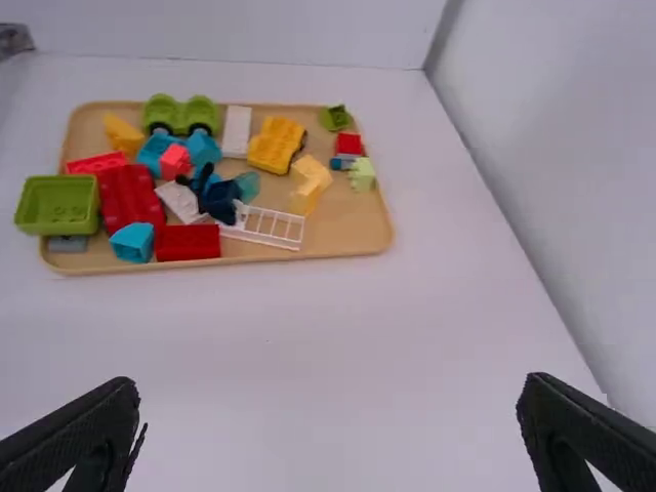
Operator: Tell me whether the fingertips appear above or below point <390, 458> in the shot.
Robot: Above.
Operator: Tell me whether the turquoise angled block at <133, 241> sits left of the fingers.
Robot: Yes.
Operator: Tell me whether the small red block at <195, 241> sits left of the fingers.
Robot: Yes.
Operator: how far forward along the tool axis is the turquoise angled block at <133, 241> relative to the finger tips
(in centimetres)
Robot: 28.2 centimetres.
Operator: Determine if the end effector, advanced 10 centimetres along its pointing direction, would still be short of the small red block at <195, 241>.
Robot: Yes.
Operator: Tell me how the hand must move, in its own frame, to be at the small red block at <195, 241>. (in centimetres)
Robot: Left: 13.9 centimetres; down: 9.8 centimetres; forward: 30.3 centimetres.
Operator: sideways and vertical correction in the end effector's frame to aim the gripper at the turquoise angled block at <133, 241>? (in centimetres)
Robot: Left: 19.2 centimetres; down: 8.8 centimetres.
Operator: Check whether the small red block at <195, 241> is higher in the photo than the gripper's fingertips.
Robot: Yes.
